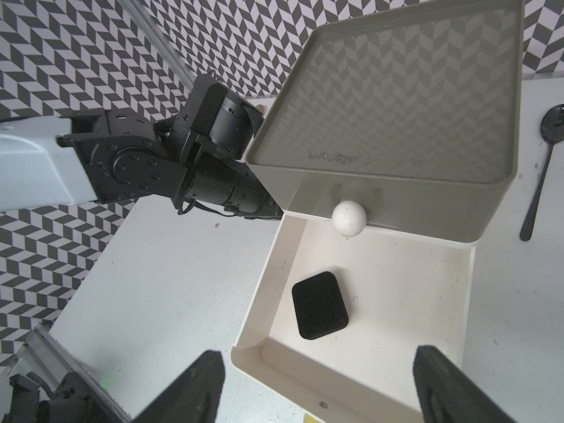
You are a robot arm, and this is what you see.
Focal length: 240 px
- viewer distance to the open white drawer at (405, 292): 240 mm.
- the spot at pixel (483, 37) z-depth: 173 mm.
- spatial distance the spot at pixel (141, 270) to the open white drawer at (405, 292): 528 mm.
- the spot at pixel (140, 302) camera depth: 493 mm.
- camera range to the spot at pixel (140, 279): 524 mm.
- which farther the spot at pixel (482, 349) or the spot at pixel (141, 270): The spot at pixel (141, 270).
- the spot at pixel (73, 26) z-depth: 584 mm.
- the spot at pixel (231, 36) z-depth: 593 mm.
